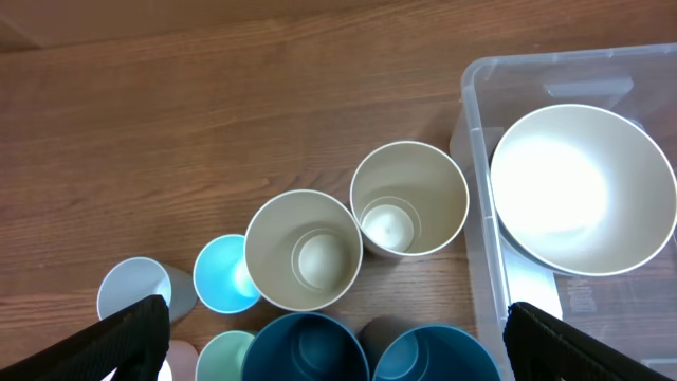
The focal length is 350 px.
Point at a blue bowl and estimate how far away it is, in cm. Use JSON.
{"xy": [229, 294], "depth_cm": 36.7}
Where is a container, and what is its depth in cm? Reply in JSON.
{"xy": [619, 307], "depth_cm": 38.5}
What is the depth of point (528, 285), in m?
0.40
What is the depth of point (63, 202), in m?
0.46
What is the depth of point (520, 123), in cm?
34.4
